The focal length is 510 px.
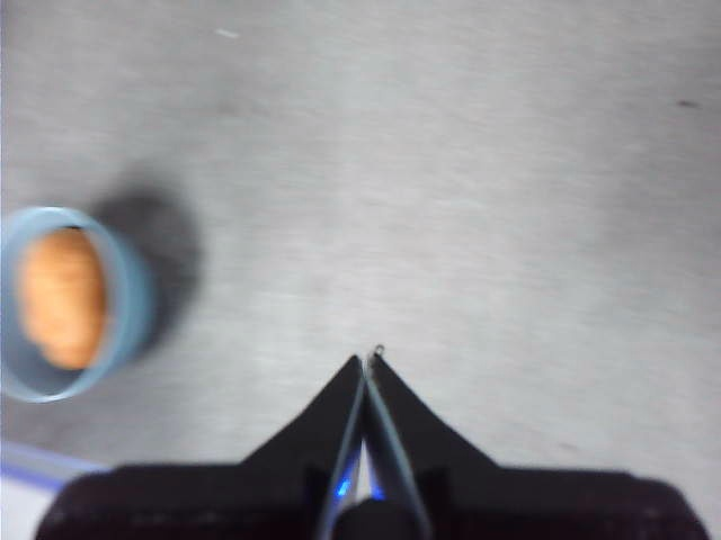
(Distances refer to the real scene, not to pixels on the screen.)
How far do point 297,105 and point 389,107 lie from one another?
62 mm

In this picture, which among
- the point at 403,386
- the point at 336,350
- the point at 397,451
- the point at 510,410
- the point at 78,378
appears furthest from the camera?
the point at 78,378

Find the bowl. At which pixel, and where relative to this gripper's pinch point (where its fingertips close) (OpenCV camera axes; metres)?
(123,298), offset (-0.147, -0.008, 0.170)

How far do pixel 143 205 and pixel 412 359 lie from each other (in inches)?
8.73

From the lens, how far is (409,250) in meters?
0.30

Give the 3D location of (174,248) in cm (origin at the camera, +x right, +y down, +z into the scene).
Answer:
(-13.6, -1.4, 35.4)

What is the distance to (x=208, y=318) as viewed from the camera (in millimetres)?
342

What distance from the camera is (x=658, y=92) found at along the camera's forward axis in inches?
10.44

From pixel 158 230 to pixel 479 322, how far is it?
230 millimetres

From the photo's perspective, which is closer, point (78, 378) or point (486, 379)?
point (486, 379)

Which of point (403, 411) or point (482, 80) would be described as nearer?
point (403, 411)

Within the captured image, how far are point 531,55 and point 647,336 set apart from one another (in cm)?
16.5

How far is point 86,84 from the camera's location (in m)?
0.39

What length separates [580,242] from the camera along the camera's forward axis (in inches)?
10.70

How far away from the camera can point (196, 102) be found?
1.165 ft

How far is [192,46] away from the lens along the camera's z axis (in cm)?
35.9

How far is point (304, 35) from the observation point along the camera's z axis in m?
0.33

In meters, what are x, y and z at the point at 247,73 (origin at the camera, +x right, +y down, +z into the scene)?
(-0.082, -0.131, 0.344)
